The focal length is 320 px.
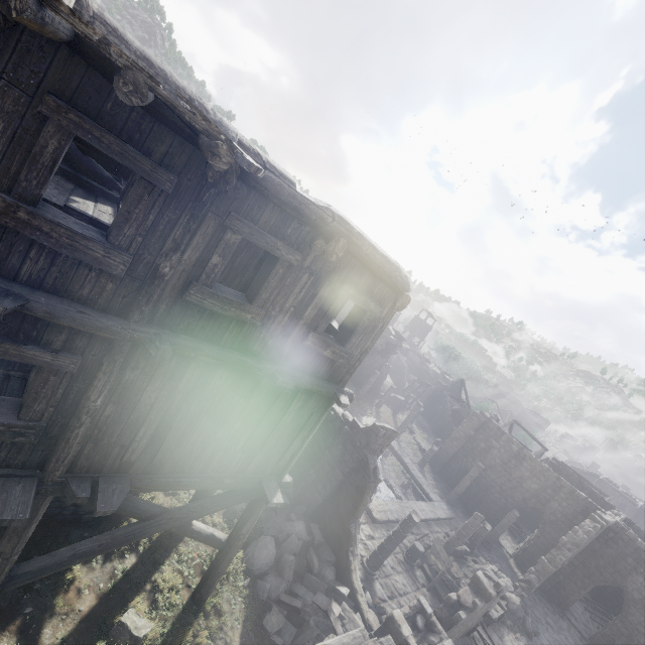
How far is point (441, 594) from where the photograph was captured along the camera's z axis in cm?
1524

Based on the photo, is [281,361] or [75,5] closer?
[75,5]

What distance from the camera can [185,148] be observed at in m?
3.97

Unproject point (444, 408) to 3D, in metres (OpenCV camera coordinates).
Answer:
(15.57, 10.95, 41.00)

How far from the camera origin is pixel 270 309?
5.57m

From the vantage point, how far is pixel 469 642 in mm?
14039

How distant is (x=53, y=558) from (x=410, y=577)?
1538 centimetres

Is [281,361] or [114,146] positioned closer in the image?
[114,146]

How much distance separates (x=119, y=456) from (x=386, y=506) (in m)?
17.4

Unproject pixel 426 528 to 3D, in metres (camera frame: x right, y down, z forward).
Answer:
(6.44, 12.73, 19.92)

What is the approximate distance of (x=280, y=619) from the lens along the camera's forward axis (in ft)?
31.1

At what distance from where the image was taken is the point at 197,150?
13.2ft

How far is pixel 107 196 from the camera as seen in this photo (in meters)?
9.28

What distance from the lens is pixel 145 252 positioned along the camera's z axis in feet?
13.9

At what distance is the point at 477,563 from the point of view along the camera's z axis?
18.8 m

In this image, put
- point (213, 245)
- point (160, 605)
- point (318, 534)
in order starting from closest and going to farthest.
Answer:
point (213, 245) → point (160, 605) → point (318, 534)

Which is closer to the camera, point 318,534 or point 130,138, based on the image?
point 130,138

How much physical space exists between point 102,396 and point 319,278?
3.84 m

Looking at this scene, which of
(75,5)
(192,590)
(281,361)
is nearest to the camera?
(75,5)

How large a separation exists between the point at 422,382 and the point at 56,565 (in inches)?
1875

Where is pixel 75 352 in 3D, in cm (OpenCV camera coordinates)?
(-334, 40, 436)

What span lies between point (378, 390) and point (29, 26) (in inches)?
1434

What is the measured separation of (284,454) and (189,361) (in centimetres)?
365
